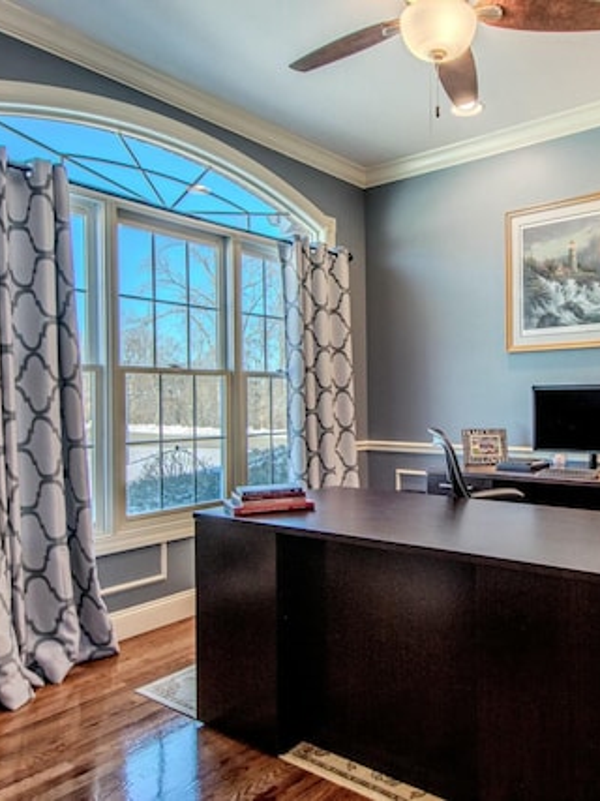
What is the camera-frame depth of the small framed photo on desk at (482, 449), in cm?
380.5
